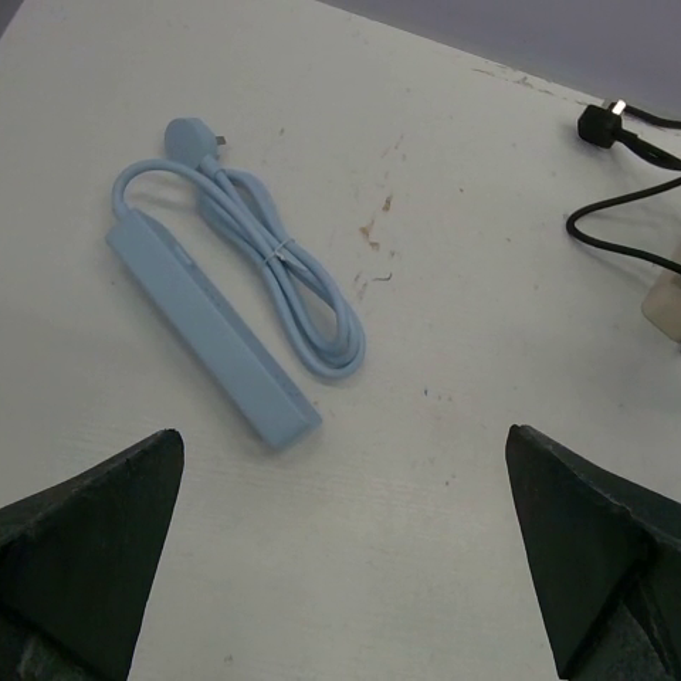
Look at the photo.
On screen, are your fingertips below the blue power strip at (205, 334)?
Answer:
yes
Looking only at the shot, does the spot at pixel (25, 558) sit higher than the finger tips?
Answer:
no
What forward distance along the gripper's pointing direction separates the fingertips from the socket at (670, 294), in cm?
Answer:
24.4
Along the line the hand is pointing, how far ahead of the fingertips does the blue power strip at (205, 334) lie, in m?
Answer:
0.149
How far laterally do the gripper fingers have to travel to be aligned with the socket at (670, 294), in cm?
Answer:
right by 24.7
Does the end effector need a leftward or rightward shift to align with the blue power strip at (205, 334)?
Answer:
left
